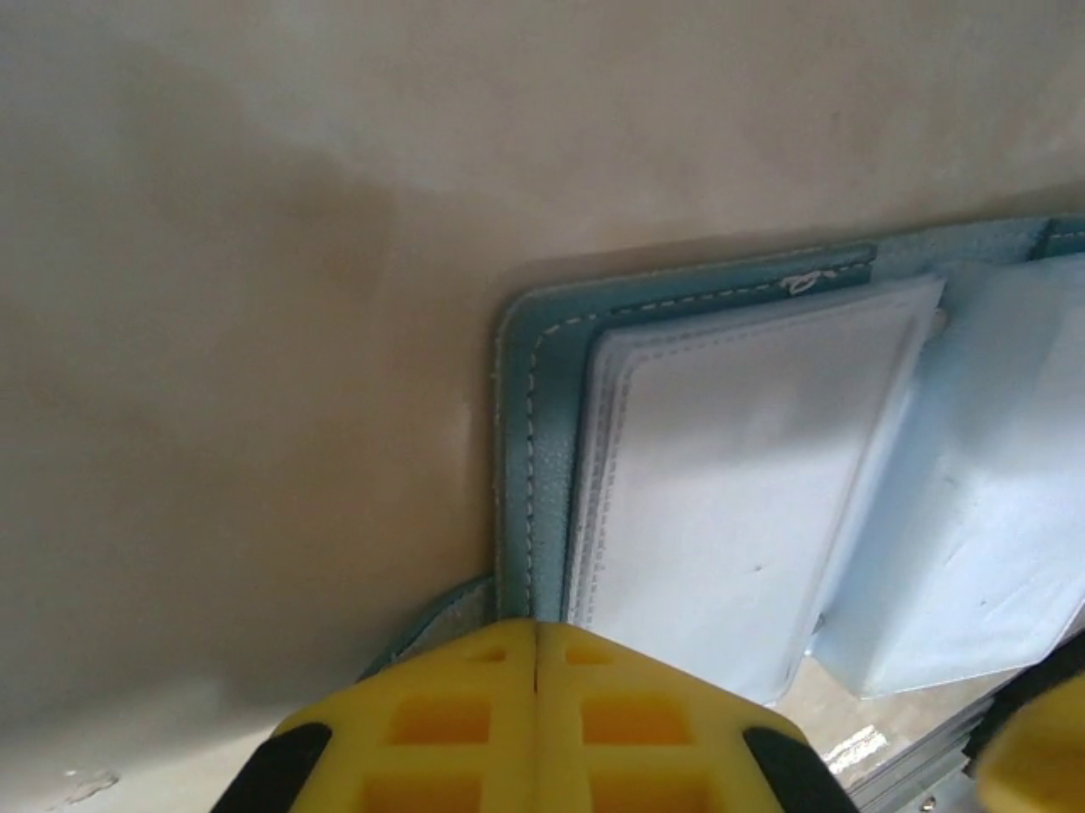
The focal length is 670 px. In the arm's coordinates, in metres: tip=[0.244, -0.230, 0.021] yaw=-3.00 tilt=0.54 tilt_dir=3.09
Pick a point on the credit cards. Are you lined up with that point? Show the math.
Credit cards: pixel (729, 510)
Where the gripper would land: (509, 616)
Error right in the image ≈ 0.032 m
Error up in the image ≈ 0.015 m
Image right, in the arm's axes = (cos(yaw), sin(yaw)) = (cos(-3.00), sin(-3.00)) = (-0.990, -0.141)
Image up, in the arm's axes = (-sin(yaw), cos(yaw)) = (0.141, -0.990)
Move = error right · image right + error up · image up = 0.032 · (-0.990, -0.141) + 0.015 · (0.141, -0.990) = (-0.030, -0.019) m
Goal = tip + move = (0.244, -0.230) + (-0.030, -0.019) = (0.214, -0.249) m
Distance to move = √((-0.030)² + (-0.019)²) = 0.036 m
Lined up (within 0.02 m)? 0.036 ≥ 0.02, so no
